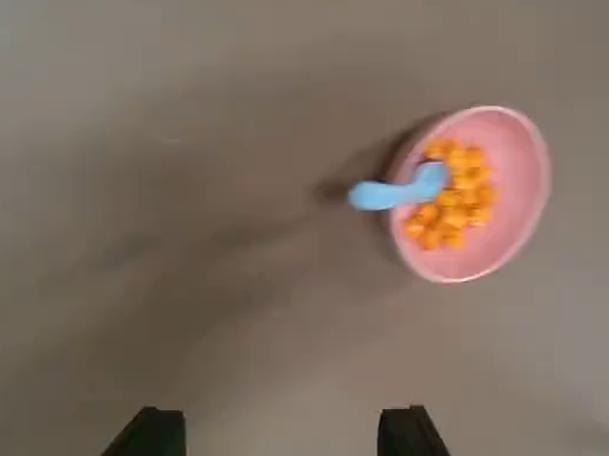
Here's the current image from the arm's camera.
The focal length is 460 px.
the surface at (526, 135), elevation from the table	54mm
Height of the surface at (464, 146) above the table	18mm
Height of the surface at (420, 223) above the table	20mm
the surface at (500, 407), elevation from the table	0mm
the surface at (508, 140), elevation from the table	37mm
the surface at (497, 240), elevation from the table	41mm
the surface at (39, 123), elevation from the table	0mm
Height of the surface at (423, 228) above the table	19mm
